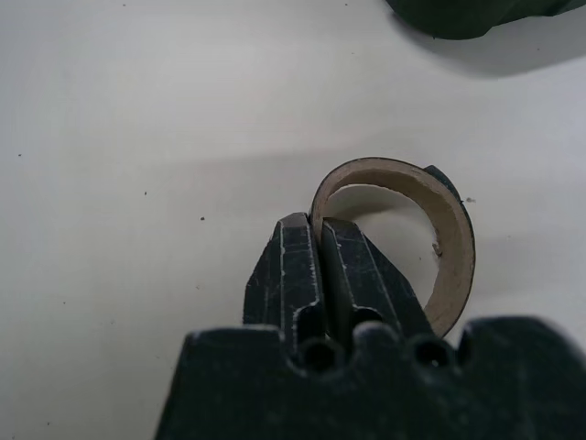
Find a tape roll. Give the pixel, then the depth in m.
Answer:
(439, 239), 0.115 m

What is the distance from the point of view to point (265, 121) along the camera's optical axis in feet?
0.422

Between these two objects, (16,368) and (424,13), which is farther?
(424,13)

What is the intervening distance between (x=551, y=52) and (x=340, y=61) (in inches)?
3.41

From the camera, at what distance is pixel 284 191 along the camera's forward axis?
121 mm

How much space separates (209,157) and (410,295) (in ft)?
0.271

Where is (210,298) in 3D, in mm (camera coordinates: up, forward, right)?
(-24, 110, -24)

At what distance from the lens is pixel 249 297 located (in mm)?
71

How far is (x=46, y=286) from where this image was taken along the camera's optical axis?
108 millimetres

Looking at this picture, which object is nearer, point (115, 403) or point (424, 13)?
point (115, 403)

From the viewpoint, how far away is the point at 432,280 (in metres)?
0.111

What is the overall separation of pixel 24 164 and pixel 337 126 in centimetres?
10.6

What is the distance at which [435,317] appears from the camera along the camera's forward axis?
0.107 metres

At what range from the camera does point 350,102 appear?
0.433 ft

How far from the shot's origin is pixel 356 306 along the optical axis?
64 mm

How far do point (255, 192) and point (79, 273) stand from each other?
0.060 meters

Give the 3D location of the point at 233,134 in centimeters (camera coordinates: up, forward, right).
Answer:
(3.0, 12.6, -1.9)
